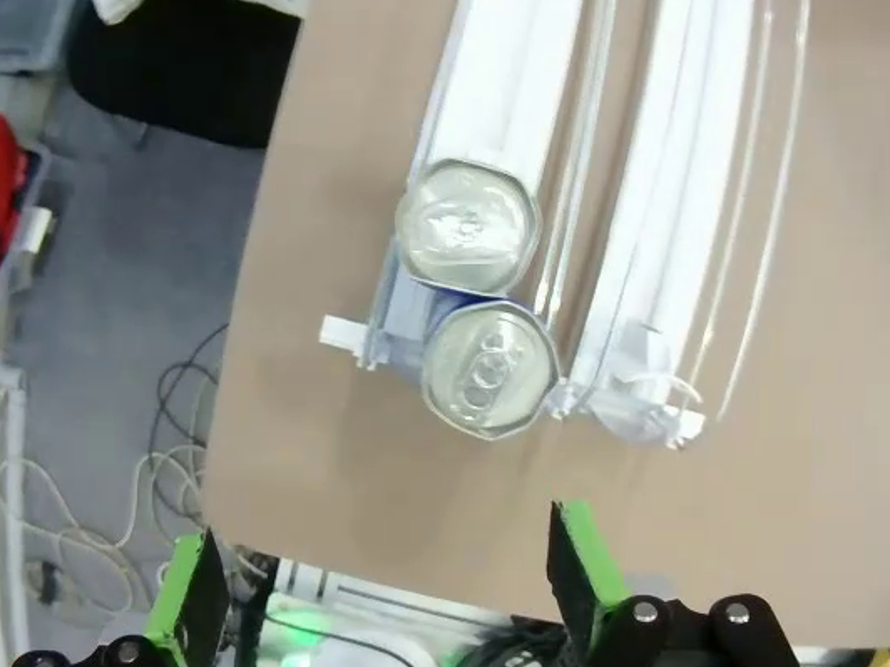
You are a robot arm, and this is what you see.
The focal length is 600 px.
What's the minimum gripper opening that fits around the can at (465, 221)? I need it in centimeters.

5.1 centimeters

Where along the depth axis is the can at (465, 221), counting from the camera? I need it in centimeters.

21.0 centimeters

